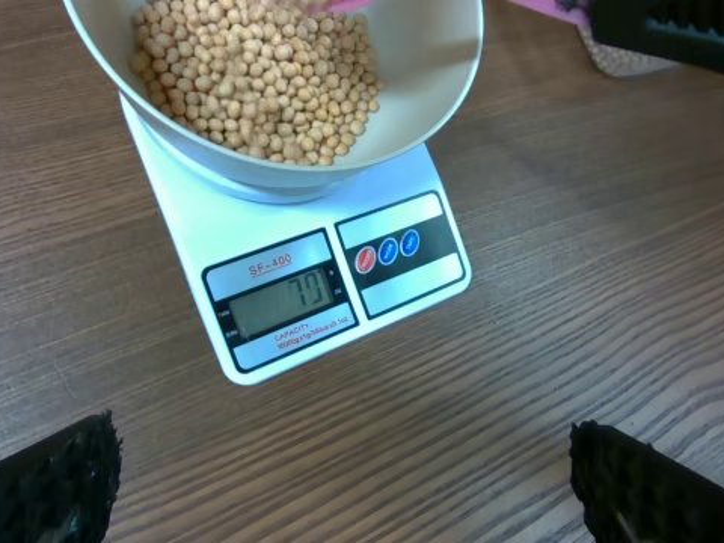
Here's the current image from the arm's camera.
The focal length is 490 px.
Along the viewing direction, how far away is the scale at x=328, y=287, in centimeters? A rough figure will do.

Roughly 26 cm.

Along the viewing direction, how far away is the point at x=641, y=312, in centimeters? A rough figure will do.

Roughly 35 cm.

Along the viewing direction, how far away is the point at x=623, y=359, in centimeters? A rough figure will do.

Roughly 33 cm.

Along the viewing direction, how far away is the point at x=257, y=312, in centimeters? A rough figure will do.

Roughly 25 cm.

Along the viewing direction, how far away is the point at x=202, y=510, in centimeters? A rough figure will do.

Roughly 24 cm.

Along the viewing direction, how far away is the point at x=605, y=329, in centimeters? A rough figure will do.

Roughly 33 cm.

